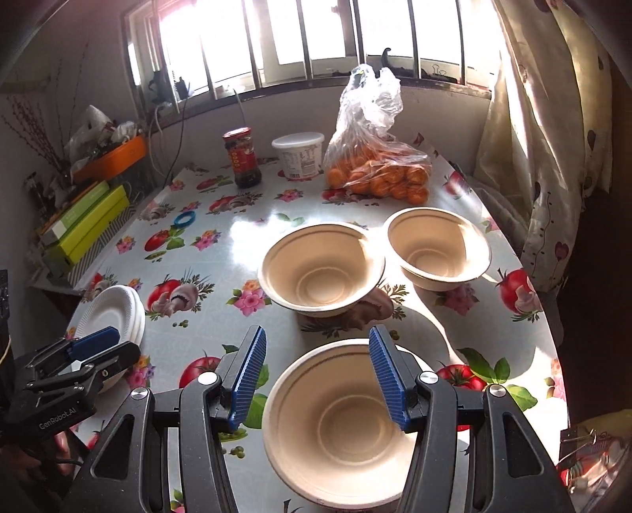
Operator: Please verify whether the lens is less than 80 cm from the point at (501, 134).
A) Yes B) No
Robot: A)
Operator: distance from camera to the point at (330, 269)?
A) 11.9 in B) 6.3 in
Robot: A)
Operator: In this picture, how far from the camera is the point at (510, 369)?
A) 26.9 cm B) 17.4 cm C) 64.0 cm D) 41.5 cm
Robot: B)
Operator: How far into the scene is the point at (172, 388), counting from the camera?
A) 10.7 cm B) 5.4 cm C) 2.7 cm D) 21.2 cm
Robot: D)
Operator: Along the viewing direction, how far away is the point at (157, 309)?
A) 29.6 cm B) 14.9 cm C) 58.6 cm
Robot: A)
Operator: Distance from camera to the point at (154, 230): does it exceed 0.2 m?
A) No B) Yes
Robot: B)
